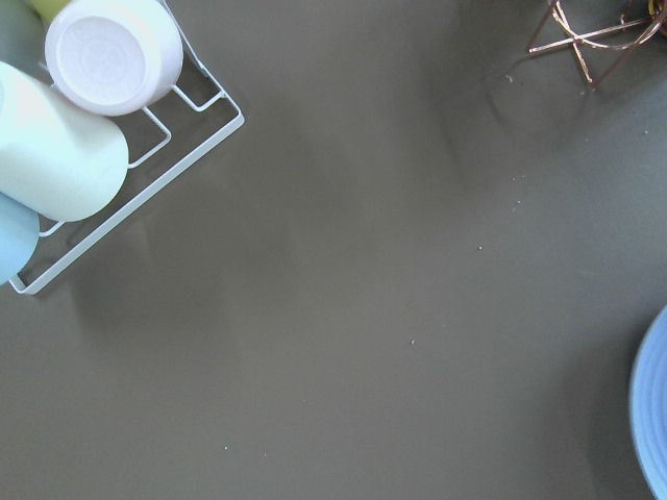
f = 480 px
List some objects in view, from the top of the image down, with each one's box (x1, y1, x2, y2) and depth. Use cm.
- white plastic cup: [46, 0, 183, 116]; 26.3 cm
- white wire rack: [9, 0, 245, 295]; 39.1 cm
- white plastic cup: [0, 63, 128, 222]; 27.9 cm
- light blue cup: [0, 194, 40, 284]; 30.2 cm
- blue plate: [629, 307, 667, 500]; 35.4 cm

